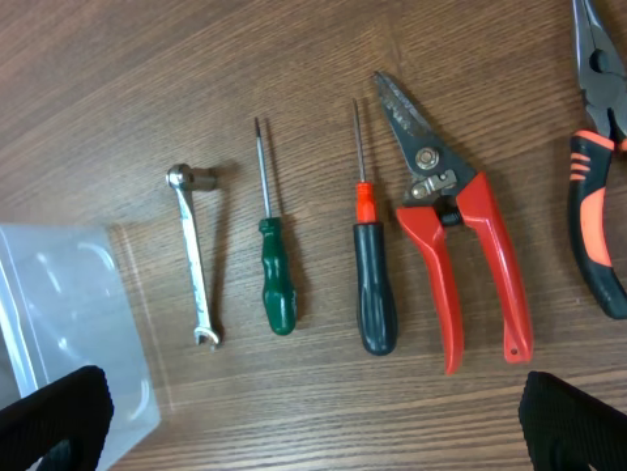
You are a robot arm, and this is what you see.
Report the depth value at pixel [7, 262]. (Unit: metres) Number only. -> 0.241
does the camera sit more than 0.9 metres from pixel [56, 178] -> No
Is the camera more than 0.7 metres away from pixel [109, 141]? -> No
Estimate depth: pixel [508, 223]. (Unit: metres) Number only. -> 0.225
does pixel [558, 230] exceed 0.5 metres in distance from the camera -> No
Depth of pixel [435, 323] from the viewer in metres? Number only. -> 0.242
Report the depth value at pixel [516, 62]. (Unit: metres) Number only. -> 0.219
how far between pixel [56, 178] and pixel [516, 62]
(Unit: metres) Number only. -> 0.345
